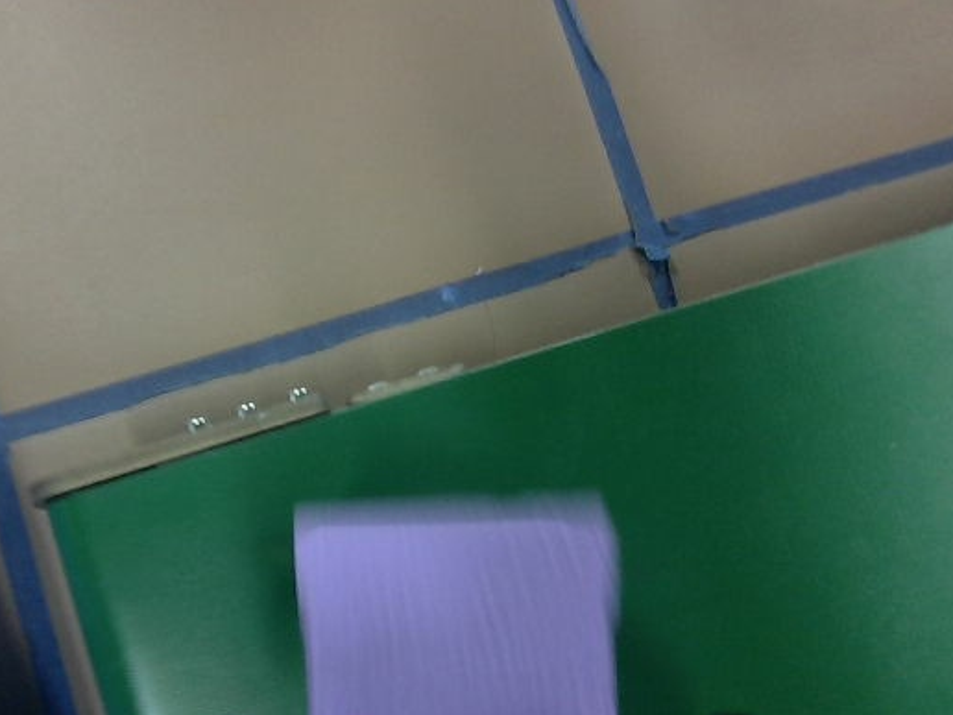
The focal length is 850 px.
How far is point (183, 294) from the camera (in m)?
0.300
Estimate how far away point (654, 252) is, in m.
0.312
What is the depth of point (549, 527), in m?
0.202
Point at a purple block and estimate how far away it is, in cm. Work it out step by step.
Location: (460, 619)
Edges: (309, 677), (614, 666)
Size in the image = √((614 − 309)² + (677 − 666)²) = 305 px
Real size ≈ 7.0 cm
Distance from the camera = focal length × real size ÷ size in the image = 850 × 7.0 ÷ 305 = 19.5 cm
